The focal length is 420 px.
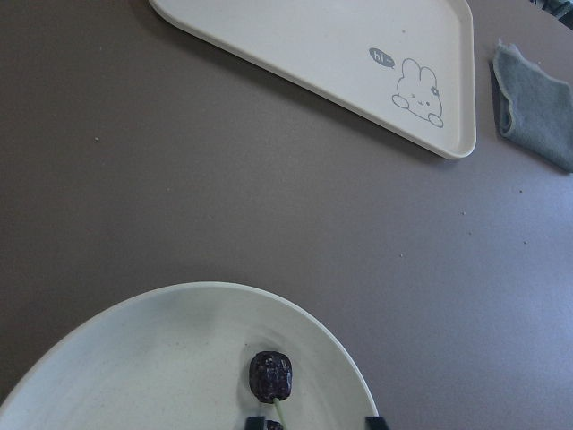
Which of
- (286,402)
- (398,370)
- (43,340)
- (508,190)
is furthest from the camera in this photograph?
(508,190)

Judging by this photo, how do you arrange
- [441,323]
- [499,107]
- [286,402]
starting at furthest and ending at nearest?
[499,107] → [441,323] → [286,402]

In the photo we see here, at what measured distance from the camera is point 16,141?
0.223 metres

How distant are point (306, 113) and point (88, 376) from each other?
0.745 ft

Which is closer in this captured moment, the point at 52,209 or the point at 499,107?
the point at 52,209

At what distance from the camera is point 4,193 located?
0.700 feet

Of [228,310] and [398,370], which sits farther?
[398,370]

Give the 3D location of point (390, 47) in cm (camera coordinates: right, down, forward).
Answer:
(9.7, -16.0, 39.0)

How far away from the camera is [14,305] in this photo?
201mm

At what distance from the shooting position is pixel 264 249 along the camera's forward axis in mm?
270

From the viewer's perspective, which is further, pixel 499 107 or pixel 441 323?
pixel 499 107

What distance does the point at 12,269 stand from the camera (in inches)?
8.08

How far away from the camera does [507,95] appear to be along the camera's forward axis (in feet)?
1.447

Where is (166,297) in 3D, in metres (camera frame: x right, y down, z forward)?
(-0.060, 0.040, 0.210)

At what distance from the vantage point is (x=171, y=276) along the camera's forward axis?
0.782ft

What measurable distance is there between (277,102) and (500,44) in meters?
0.324

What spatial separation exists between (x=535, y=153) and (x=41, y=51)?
462 mm

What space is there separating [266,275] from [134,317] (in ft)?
0.287

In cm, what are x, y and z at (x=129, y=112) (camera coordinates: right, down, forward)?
(-9.7, -6.5, 25.7)

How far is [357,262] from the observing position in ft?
0.984

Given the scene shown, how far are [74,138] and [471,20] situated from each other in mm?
432

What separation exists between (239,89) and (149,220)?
0.119m

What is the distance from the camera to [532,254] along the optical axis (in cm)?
39.3
